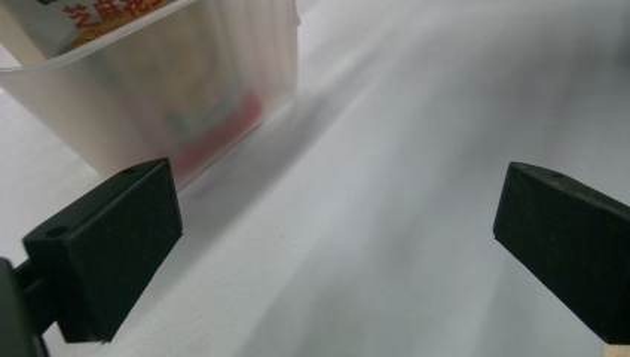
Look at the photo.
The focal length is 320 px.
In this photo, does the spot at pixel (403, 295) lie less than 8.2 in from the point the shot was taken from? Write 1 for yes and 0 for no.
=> 1
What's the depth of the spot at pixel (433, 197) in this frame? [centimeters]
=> about 16.8 cm
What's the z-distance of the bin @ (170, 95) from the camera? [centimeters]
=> about 14.2 cm
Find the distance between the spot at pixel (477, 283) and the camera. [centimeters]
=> about 13.9 cm
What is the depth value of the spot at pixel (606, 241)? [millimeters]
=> about 62 mm
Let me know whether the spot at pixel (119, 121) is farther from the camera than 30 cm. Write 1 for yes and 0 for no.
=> 0
